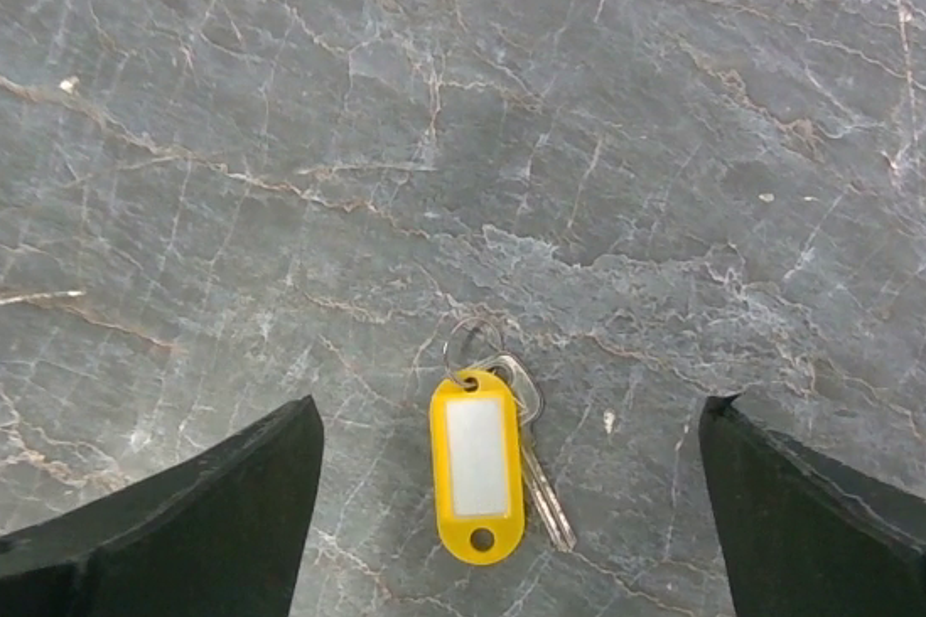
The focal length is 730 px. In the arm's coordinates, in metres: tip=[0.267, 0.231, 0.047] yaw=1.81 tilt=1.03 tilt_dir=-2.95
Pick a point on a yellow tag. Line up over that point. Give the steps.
Yellow tag: at (474, 415)
Spot straight below the gripper: (502, 418)
Offset right in the picture ≈ -0.006 m
Offset up in the picture ≈ 0.000 m
Picture right, in the arm's axes = (cos(yaw), sin(yaw)) = (cos(1.81), sin(1.81)) = (-0.237, 0.972)
Picture up, in the arm's axes = (-sin(yaw), cos(yaw)) = (-0.972, -0.237)
Move = offset right × picture right + offset up × picture up = -0.006 × (-0.237, 0.972) + 0.000 × (-0.972, -0.237) = (0.001, -0.006) m
Target = tip + move = (0.267, 0.231) + (0.001, -0.006) = (0.268, 0.225) m
Distance to move = √(0.001² + (-0.006)²) = 0.006 m
Lined up before moving (within 0.02 m)? 0.006 < 0.02, so yes
